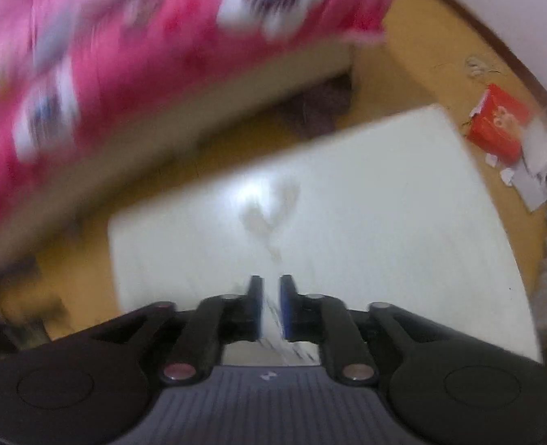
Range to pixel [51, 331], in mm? 967 millimeters.
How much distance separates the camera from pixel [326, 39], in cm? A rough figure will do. 70 centimeters.
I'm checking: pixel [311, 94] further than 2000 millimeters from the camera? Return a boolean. False
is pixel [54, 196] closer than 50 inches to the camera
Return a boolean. True
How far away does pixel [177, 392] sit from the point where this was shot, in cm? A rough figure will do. 5 centimeters.
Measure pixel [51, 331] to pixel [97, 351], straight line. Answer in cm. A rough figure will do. 135 centimeters.
